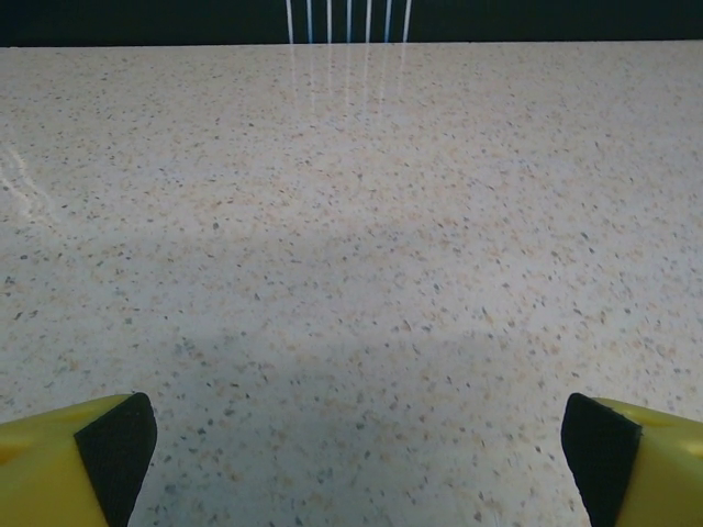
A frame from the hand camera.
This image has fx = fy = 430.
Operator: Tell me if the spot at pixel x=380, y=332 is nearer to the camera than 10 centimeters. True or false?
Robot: False
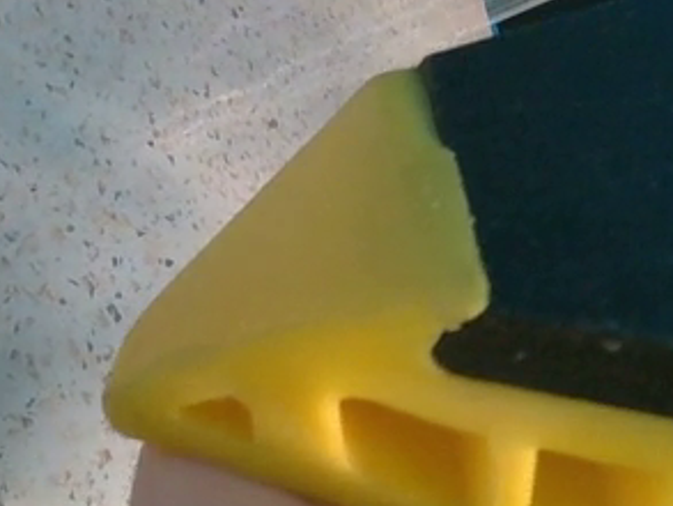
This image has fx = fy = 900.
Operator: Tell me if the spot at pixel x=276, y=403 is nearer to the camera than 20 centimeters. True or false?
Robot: True
